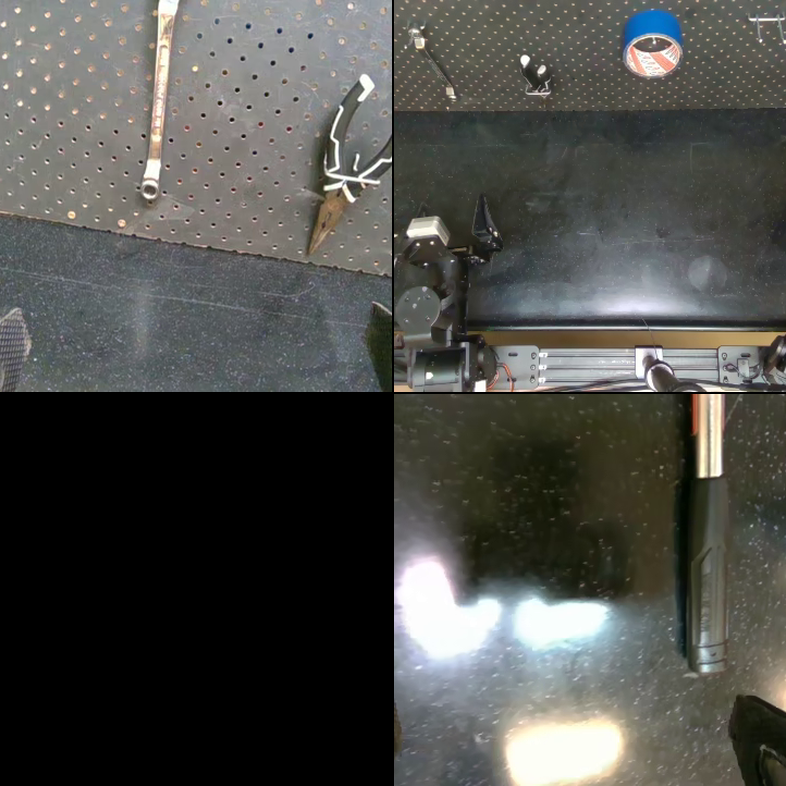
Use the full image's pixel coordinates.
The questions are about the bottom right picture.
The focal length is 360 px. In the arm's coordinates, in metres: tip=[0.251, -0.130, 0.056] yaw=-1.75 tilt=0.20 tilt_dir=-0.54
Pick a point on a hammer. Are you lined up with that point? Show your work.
Hammer: pixel (705, 558)
Going straight down, the gripper lands at: (559, 632)
Offset right in the image ≈ 0.053 m
Offset up in the image ≈ 0.033 m
Image right, in the arm's axes = (cos(yaw), sin(yaw)) = (cos(-1.75), sin(-1.75)) = (-0.178, -0.984)
Image up, in the arm's axes = (-sin(yaw), cos(yaw)) = (0.984, -0.178)
Move = offset right × image right + offset up × image up = 0.053 × (-0.178, -0.984) + 0.033 × (0.984, -0.178) = (0.023, -0.058) m
New position = tip + move = (0.251, -0.130) + (0.023, -0.058) = (0.274, -0.188) m
Length of the move = √(0.023² + (-0.058)²) = 0.062 m
Lined up (within 0.02 m)? 0.062 ≥ 0.02, so no
